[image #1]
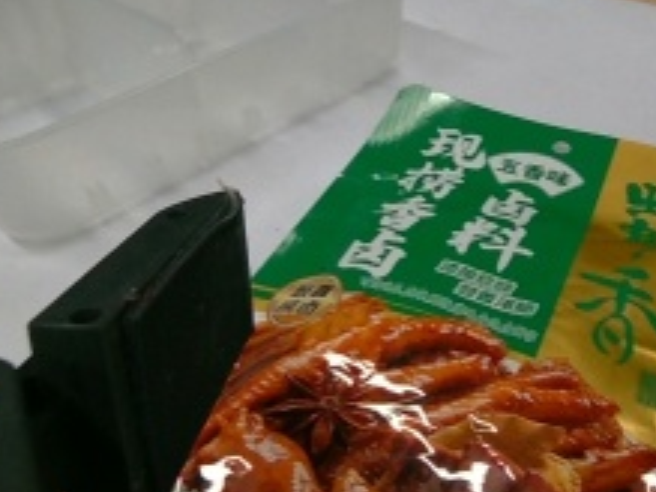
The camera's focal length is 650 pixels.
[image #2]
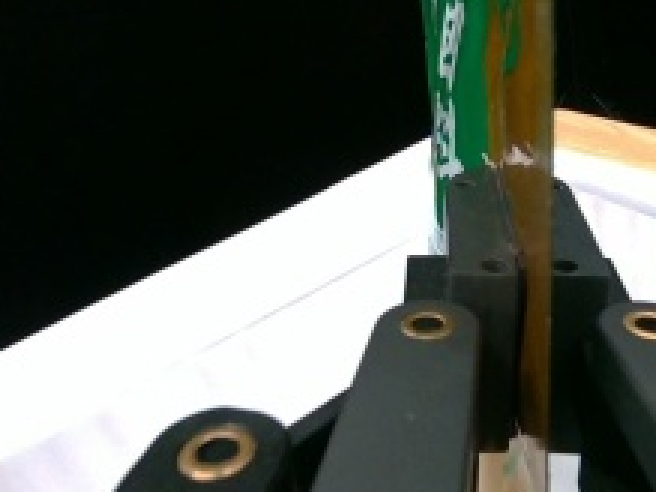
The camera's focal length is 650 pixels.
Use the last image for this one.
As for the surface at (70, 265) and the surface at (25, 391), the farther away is the surface at (70, 265).
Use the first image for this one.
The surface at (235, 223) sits 93 mm from the camera.
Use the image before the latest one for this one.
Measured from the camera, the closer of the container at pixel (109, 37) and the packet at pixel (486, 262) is the packet.
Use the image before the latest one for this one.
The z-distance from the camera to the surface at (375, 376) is 188 mm.
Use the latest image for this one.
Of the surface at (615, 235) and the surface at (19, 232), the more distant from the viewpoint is the surface at (19, 232).
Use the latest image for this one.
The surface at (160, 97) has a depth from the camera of 1081 mm.
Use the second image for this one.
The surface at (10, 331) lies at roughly 1106 mm from the camera.
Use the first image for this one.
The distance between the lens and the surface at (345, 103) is 336 mm.
